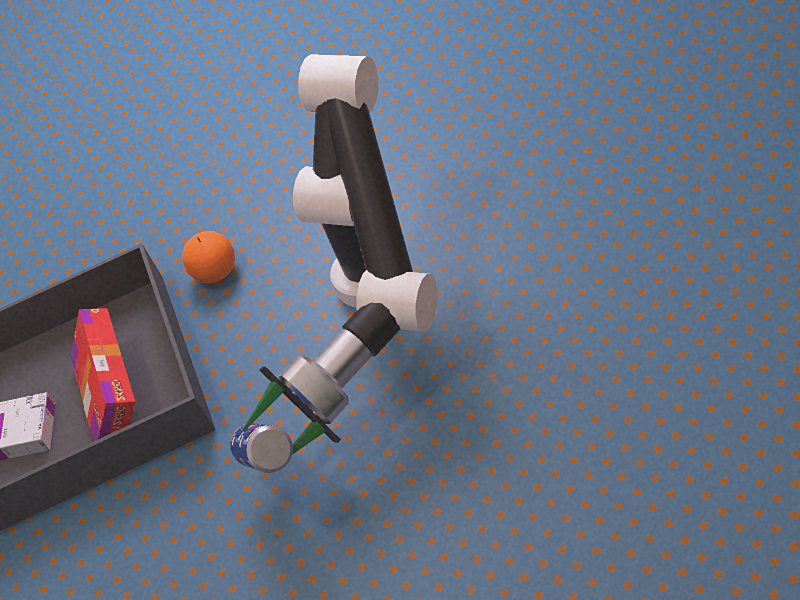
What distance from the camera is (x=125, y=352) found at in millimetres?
1862

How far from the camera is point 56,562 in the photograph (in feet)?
5.506

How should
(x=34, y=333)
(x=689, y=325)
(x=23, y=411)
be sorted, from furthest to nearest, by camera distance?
1. (x=34, y=333)
2. (x=23, y=411)
3. (x=689, y=325)

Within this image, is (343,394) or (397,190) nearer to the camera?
(343,394)

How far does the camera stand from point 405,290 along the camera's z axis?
5.258 ft

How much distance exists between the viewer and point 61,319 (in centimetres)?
192.0

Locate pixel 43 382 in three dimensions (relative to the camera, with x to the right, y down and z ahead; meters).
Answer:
(-0.493, 0.114, 1.866)

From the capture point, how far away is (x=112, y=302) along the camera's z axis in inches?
75.91

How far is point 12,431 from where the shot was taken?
1788 mm

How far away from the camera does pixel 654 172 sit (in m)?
1.827

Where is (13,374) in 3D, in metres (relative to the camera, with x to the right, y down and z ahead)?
(-0.541, 0.104, 1.890)

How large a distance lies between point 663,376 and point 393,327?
1.083 ft

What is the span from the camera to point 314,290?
185.0 centimetres

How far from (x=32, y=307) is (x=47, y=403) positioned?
0.505ft

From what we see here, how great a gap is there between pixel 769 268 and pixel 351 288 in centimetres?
53.6

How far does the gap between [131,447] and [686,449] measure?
68.8 cm

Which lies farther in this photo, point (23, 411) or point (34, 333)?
point (34, 333)

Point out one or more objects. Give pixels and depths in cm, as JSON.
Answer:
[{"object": "box", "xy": [101, 374], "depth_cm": 172.2}]
